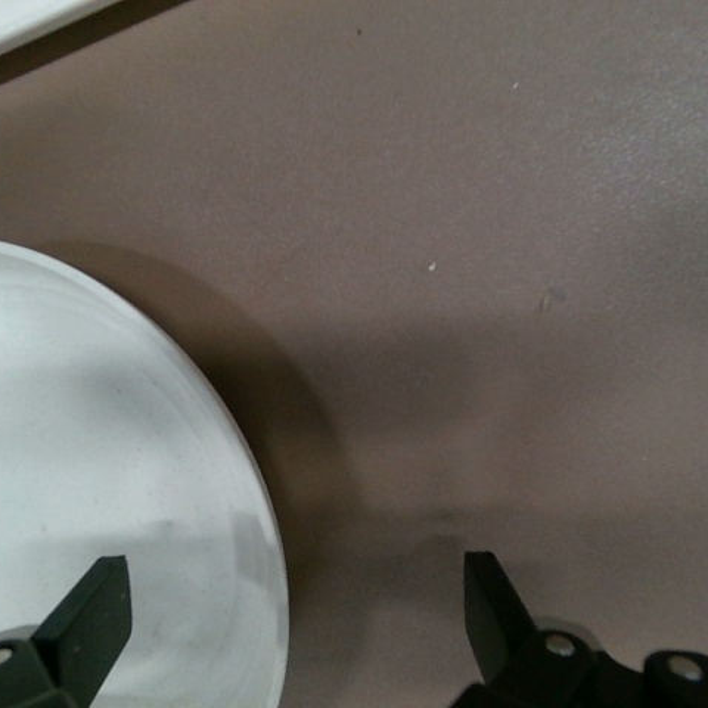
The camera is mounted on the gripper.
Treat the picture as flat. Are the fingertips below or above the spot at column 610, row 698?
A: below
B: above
B: above
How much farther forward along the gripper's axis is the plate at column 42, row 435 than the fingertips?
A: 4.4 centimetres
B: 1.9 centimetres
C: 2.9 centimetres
C: 2.9 centimetres
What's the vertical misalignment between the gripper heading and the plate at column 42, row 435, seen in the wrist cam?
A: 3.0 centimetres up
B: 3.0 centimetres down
A: 3.0 centimetres up
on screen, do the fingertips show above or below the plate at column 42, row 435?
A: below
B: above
A: below
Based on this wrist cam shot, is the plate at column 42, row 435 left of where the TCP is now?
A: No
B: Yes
B: Yes
